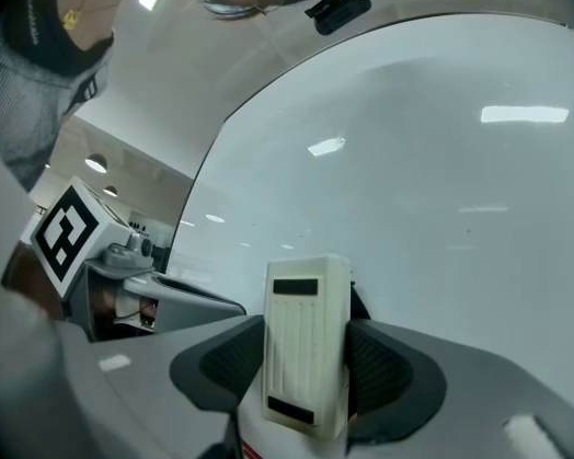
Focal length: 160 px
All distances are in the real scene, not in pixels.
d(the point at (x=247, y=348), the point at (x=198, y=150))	317.1 cm
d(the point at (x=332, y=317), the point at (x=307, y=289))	2.0 cm
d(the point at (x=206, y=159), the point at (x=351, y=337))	75.8 cm
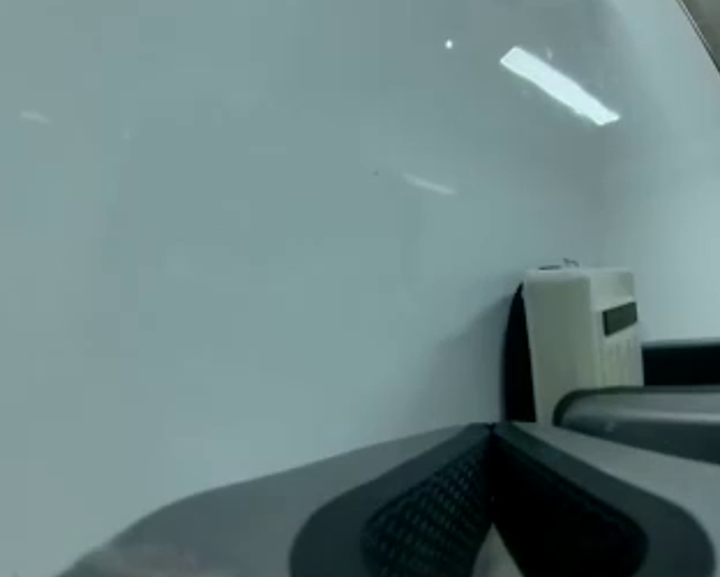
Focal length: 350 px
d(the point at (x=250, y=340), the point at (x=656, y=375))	17.1 cm
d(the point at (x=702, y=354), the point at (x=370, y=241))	15.7 cm
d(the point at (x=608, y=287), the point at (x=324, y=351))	10.3 cm
